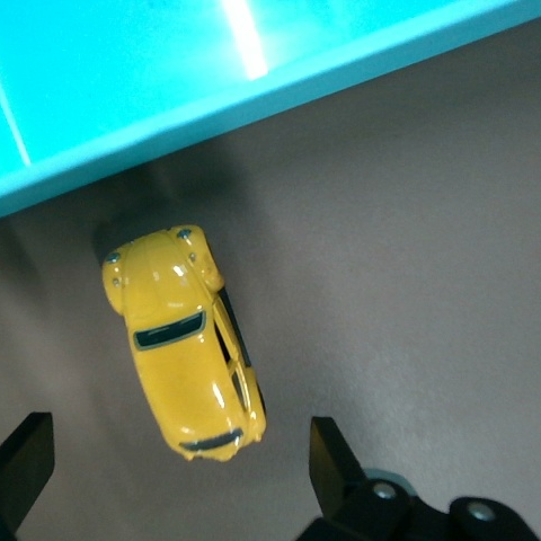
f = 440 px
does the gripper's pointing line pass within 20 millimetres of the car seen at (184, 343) No
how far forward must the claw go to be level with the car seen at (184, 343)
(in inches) 0.3
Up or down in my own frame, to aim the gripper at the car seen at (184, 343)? up
